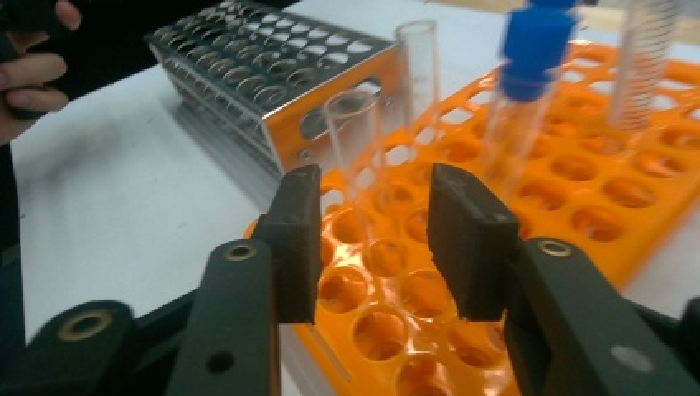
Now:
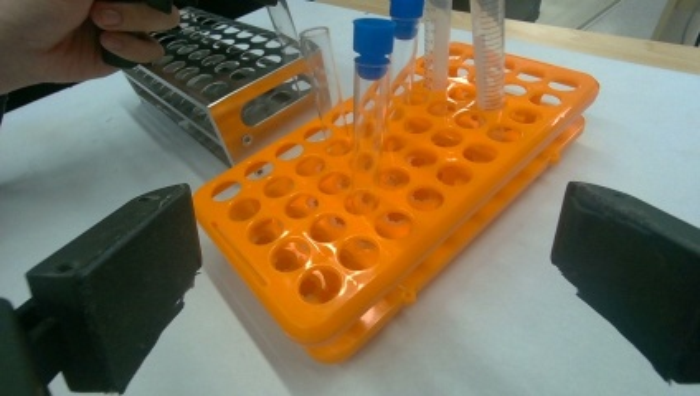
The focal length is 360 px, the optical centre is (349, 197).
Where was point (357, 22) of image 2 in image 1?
[514, 16]
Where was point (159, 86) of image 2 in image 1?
[202, 87]
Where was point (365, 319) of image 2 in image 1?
out of view
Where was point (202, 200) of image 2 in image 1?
hidden
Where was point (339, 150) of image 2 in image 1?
[427, 178]
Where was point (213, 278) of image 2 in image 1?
hidden
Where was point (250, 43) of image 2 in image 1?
[307, 39]
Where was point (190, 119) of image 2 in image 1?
[234, 124]
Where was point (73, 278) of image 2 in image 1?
on the gripper
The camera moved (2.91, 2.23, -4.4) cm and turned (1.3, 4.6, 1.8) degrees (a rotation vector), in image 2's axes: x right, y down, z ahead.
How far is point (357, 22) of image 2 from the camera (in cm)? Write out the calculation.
Same point in image 1: (514, 16)
Lens distortion: small
Corrected for the turn = (514, 16) rotated by (-1.3, -4.6, -1.8) degrees = (473, 27)
Shift in x = 473 - 357 = 116 px
Pixels from centre = 473 - 349 = 124 px
Depth = (focal length * move right - pixels from centre * move ahead) / shift = (360 * 2.91 - 124 * (-4.4)) / 116 = (1047.6 - (-545.6)) / 116 = 1593.2 / 116 = 13.7 cm
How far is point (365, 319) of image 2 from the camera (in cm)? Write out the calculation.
Same point in image 1: out of view, so can't triangulate
Depth by eye ≈ 16.5 cm
